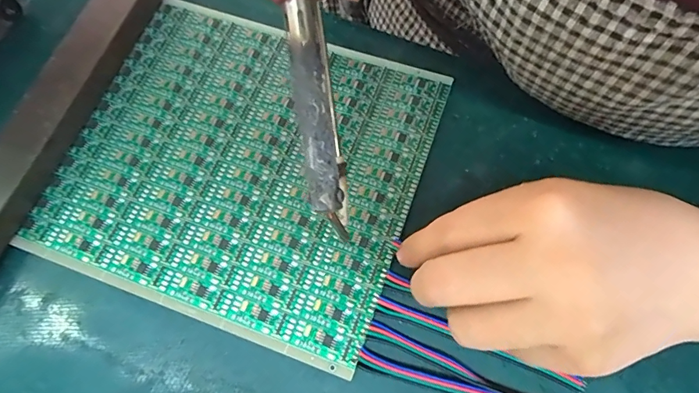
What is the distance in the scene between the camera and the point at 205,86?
247 millimetres

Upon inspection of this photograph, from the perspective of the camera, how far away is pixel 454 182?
221 mm

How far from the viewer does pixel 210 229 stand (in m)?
0.219

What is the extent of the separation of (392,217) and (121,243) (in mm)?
136

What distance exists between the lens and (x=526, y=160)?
224 mm

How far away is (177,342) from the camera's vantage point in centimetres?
20.4

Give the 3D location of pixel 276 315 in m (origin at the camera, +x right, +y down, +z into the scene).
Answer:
(-0.034, 0.056, 0.204)

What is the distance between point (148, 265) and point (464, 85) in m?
0.192

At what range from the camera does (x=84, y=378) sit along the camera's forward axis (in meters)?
0.201

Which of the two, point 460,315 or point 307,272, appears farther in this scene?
point 307,272

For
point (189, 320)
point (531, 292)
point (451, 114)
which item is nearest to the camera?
point (531, 292)

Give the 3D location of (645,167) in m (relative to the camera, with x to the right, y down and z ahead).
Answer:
(0.155, -0.015, 0.217)

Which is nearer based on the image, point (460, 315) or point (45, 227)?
point (460, 315)

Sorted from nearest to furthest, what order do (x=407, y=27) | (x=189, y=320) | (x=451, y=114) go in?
(x=189, y=320) → (x=451, y=114) → (x=407, y=27)

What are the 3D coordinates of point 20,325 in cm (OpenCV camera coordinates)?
(-15.5, 6.0, 20.9)

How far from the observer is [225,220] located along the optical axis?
220 mm

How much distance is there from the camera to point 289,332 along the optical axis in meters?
0.201

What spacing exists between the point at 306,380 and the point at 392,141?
12.4 cm

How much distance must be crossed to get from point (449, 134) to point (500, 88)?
0.044 m

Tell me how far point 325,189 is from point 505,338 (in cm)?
8.5

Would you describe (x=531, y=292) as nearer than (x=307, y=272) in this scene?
Yes

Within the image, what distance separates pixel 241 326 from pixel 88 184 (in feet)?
0.371

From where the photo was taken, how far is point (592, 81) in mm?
162
